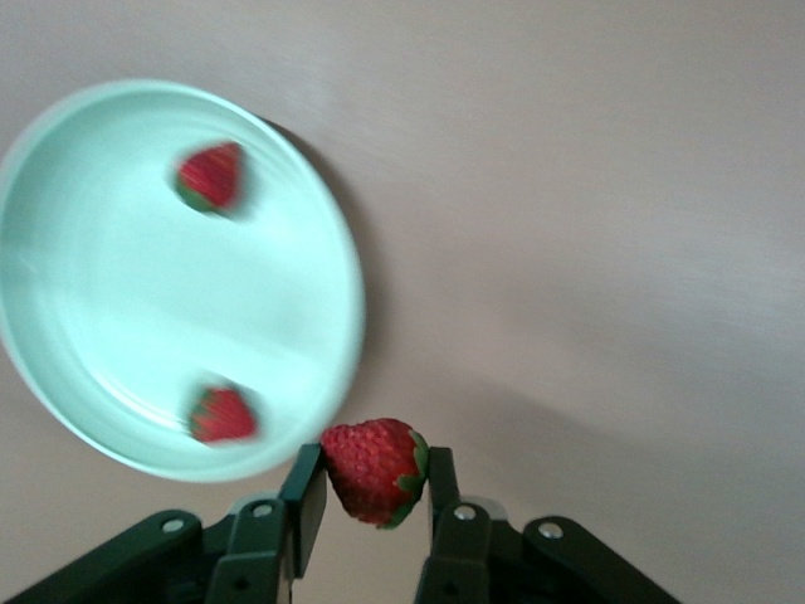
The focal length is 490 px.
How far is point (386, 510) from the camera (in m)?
0.137
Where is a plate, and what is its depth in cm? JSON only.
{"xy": [88, 276], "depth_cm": 26.7}
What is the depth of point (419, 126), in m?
0.230
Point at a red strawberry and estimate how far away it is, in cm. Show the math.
Position in the image: (372, 468)
Edge pixels: (370, 421), (387, 528)
Size in pixels = sqrt((387 - 370)**2 + (528 - 421)**2) = 108 px
Physical size ~ 3.1 cm
Depth = focal length * physical size / size in pixels = 490 * 3.1 / 108 = 14.1 cm
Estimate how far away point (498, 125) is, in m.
0.225
